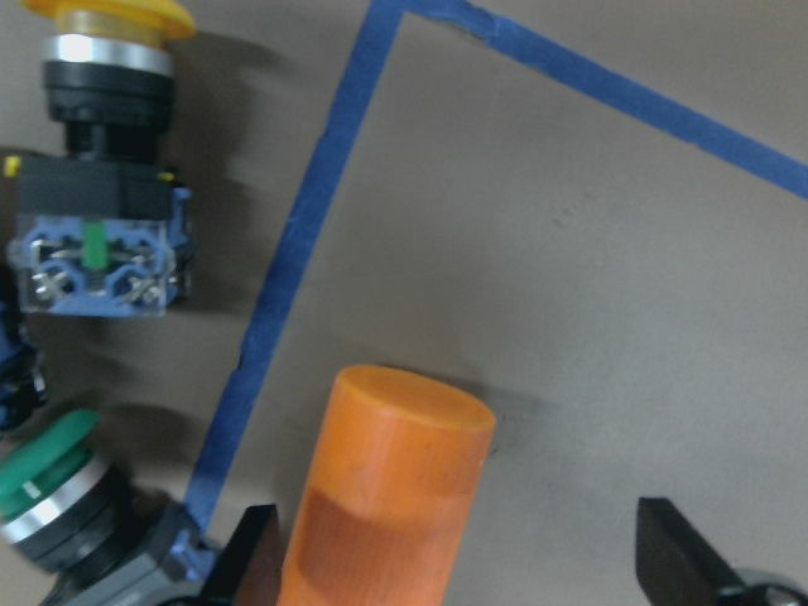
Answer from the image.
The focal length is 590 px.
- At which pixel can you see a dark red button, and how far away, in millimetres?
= not visible
- Left or right of the gripper: the yellow button located at (102, 153)?
= left
- Sideways adjustment for the green button located at (52, 487)? Give it in millimetres. A rough figure will do.
= 101 left
- What lateral and vertical jog brings the TCP onto the line toward the orange cylinder located at (384, 487)? Give it in millimetres. A rough figure will do.
= 18 left, 13 up
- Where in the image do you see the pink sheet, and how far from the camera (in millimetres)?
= not in the image
